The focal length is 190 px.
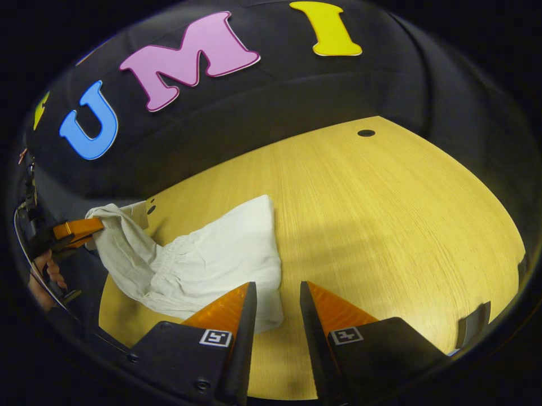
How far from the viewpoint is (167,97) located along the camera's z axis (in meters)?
0.380

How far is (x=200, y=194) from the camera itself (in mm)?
557

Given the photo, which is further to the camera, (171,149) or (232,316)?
(171,149)

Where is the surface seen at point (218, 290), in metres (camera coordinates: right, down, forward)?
(-0.081, 0.152, 0.239)

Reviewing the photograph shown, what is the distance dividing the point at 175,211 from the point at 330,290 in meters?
0.530

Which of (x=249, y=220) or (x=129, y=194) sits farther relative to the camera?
(x=129, y=194)

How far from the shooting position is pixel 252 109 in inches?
19.13

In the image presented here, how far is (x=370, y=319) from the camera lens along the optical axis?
7.4cm

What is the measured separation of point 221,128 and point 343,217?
481 millimetres

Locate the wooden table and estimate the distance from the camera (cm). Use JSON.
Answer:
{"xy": [388, 226], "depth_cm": 24.0}

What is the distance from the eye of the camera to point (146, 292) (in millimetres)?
268

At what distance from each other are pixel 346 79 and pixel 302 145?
305 millimetres

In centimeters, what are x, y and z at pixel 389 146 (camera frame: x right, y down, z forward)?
(31.2, -17.2, 38.3)

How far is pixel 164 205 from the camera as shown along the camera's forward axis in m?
0.617

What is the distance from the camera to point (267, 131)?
57.3 cm

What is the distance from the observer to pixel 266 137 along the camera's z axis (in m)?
0.593

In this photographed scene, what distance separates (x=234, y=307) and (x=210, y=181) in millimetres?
550

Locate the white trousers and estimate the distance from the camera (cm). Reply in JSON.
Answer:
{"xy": [208, 256], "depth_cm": 30.6}

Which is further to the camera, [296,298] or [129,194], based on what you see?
[129,194]
